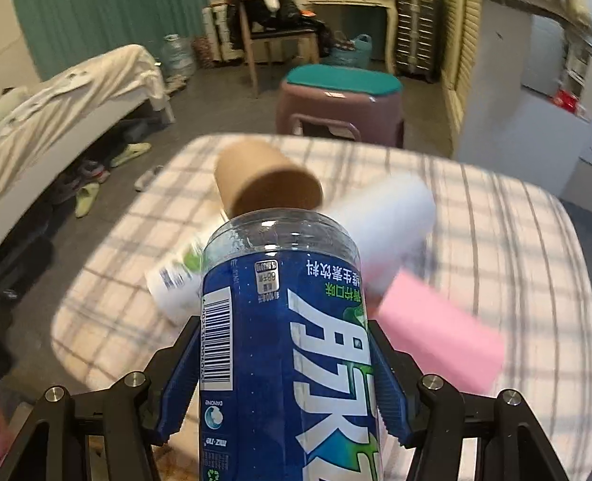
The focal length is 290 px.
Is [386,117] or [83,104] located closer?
[386,117]

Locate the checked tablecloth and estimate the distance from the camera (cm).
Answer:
(521, 261), 23.9 cm

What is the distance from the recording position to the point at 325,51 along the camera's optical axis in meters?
1.455

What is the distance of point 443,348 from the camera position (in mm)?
154

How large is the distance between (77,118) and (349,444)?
1546 mm

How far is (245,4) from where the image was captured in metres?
1.245

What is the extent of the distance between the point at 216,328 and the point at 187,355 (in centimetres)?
1.4

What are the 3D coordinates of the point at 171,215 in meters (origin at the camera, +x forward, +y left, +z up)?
(0.322, 0.147, 0.030)

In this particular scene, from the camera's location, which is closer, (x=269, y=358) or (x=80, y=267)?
(x=269, y=358)

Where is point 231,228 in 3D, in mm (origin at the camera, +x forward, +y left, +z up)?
(107, 24, 5)

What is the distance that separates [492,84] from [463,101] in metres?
0.429

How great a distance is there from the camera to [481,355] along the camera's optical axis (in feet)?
0.482

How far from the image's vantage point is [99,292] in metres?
0.258

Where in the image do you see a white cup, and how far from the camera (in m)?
[389, 223], 0.208 m

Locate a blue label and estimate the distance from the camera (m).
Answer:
(285, 369), 0.078 m

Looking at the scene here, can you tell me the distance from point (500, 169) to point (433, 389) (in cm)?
134.9

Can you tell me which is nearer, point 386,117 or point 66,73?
point 386,117

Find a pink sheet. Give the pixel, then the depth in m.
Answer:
(441,341), 0.155 m

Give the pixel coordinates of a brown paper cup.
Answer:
(266, 180)

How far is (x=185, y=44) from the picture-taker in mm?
2186

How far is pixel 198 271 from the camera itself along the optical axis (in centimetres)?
20.0

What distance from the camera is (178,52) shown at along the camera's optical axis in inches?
85.05
